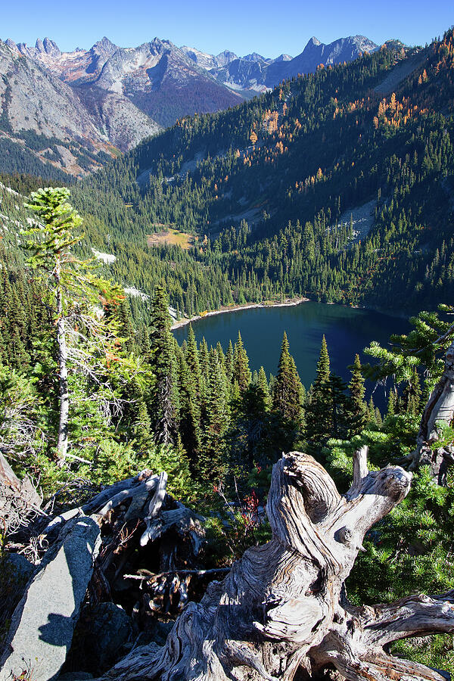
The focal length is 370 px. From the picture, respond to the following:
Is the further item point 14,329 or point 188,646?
point 14,329

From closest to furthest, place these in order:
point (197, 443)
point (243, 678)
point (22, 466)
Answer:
1. point (243, 678)
2. point (22, 466)
3. point (197, 443)

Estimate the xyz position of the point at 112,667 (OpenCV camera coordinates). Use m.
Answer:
(-1.43, 4.07, 4.62)

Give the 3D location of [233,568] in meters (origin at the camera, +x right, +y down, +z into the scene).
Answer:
(0.08, 2.91, 4.73)

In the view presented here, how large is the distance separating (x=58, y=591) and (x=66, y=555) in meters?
0.55

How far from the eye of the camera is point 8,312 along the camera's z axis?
6288 cm

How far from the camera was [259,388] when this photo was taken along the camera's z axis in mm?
27734

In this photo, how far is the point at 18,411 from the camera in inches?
447

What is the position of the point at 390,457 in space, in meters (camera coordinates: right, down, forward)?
(3.66, 2.63, 8.32)

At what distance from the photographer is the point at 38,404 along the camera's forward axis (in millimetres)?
14000

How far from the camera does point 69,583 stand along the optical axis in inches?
198

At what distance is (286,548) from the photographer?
4137 millimetres

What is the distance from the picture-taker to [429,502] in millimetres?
5953

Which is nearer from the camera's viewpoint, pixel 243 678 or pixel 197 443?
pixel 243 678

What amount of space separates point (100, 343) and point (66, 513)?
6032 mm

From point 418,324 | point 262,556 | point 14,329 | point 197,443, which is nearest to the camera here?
point 262,556

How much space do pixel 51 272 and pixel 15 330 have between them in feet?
191

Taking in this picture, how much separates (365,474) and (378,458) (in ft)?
14.1

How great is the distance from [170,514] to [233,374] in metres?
53.4

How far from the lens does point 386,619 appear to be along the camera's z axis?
407 cm

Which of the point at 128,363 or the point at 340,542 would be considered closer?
the point at 340,542

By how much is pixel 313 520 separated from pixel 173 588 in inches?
119

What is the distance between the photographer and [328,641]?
4039 mm
